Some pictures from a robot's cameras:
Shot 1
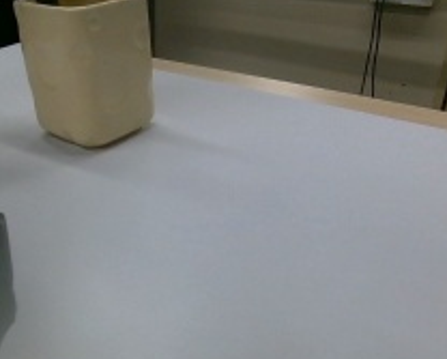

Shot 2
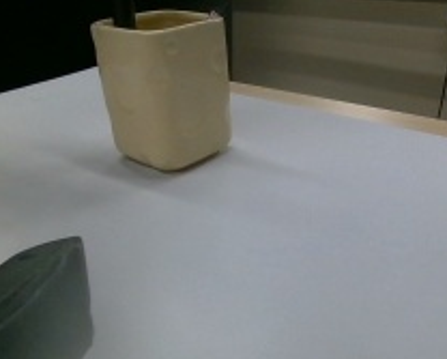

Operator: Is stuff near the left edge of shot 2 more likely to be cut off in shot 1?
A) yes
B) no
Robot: A
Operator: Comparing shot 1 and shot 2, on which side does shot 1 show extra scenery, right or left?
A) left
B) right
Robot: B
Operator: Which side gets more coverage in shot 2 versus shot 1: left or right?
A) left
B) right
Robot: A
